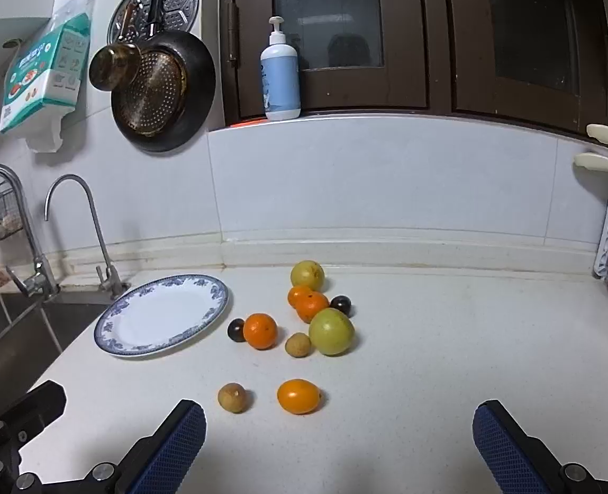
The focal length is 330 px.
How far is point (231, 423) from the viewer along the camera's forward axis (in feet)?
0.848

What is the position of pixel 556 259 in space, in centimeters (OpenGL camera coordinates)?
(44.2, -0.2, -45.3)

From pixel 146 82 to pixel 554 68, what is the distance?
2.334 ft

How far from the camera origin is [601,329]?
30.2 centimetres

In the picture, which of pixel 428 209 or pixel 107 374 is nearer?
pixel 107 374

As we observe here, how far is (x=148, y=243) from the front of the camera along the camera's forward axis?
627mm

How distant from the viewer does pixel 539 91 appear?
1.402ft

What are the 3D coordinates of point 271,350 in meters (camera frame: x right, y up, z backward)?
(-0.038, -0.116, -0.354)

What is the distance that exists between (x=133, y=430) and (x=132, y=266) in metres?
0.462

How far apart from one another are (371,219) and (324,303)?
0.197 metres

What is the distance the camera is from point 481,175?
0.456 m

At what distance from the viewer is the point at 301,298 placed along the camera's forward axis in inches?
15.74

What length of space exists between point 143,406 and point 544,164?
65.4cm

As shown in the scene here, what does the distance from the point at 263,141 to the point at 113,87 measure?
0.298m

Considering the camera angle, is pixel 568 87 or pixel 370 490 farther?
pixel 568 87

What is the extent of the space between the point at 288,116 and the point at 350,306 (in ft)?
1.052

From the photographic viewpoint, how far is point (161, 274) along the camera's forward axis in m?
0.604

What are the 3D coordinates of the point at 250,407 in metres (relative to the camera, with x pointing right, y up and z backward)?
(-0.054, -0.147, -0.275)

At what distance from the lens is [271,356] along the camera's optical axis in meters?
0.345

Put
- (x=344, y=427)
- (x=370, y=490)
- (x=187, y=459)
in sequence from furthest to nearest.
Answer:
(x=344, y=427) → (x=370, y=490) → (x=187, y=459)

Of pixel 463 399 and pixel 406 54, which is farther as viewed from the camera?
pixel 406 54

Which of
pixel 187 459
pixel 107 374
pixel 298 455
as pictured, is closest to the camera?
pixel 187 459

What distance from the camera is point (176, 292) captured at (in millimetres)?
509
